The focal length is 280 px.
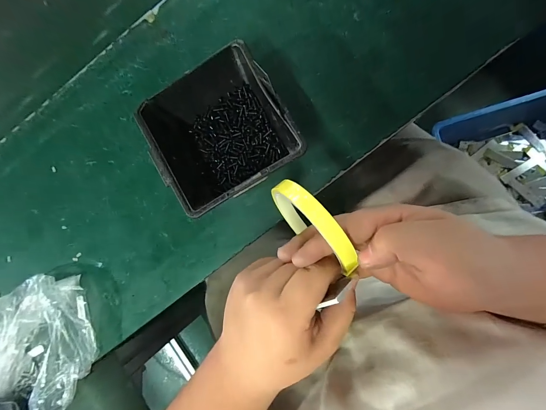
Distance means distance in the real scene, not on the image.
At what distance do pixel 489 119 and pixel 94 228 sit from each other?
1.164 metres

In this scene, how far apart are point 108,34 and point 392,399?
1.502ft

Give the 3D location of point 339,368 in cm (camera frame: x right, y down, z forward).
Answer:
(5.6, 13.7, 23.2)

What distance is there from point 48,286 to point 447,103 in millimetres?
1399

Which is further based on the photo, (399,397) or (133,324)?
(133,324)

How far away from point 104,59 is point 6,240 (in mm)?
249

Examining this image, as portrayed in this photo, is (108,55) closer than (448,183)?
Yes

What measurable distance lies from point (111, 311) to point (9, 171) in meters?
0.216

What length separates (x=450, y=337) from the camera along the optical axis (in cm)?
20.1

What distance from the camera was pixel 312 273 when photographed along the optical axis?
18.4 centimetres

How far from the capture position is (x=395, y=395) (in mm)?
193

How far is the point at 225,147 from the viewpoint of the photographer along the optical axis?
0.946ft

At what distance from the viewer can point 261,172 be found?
229 mm

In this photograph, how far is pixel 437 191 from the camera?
1.203ft

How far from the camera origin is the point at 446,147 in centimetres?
39.7

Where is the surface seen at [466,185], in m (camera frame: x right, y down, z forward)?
(0.252, -0.025, 0.359)

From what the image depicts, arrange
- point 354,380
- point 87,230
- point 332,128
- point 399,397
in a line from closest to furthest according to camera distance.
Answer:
point 399,397 < point 354,380 < point 332,128 < point 87,230

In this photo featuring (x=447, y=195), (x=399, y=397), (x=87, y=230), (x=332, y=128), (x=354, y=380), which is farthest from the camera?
(x=447, y=195)

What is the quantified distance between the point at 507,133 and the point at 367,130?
944 millimetres

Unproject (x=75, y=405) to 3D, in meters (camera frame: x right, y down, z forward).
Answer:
(-0.206, 0.208, 0.287)

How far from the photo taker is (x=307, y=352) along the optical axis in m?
0.186

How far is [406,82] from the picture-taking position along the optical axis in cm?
28.1

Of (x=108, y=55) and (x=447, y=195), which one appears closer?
(x=108, y=55)
